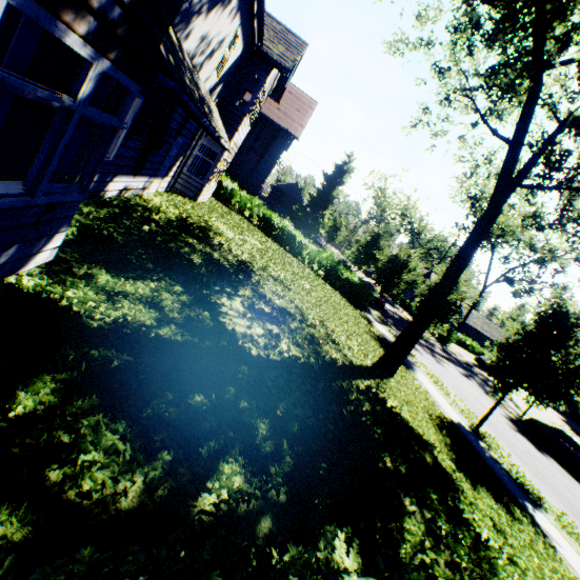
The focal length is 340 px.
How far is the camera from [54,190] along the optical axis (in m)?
3.72

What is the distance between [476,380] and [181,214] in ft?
93.9

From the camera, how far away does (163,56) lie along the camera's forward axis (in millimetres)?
4054

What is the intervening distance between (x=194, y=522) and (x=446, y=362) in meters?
29.4

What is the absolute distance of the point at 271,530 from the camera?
3359mm

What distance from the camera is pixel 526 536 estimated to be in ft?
28.9

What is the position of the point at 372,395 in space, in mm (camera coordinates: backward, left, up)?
(-9102, -2167, -2764)

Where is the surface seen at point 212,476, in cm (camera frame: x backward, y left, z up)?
(-326, 73, -174)

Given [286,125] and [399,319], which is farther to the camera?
[399,319]

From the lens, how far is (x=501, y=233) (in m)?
40.1

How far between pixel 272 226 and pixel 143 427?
2191 cm

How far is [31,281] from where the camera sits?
13.4ft

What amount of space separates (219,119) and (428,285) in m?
16.8

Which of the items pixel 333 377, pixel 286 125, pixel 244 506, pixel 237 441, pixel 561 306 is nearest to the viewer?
pixel 244 506

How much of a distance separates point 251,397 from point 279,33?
51.8 ft

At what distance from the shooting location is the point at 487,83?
607 inches

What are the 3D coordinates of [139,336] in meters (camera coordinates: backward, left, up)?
(-4.38, 1.95, -0.59)

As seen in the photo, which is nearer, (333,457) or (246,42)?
(333,457)

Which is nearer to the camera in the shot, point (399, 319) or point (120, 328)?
point (120, 328)

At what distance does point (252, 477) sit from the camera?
366 centimetres

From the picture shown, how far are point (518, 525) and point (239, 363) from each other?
29.5 feet

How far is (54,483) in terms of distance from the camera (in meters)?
2.46

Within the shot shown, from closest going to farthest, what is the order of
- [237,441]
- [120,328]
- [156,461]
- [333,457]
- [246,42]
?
1. [156,461]
2. [237,441]
3. [120,328]
4. [333,457]
5. [246,42]
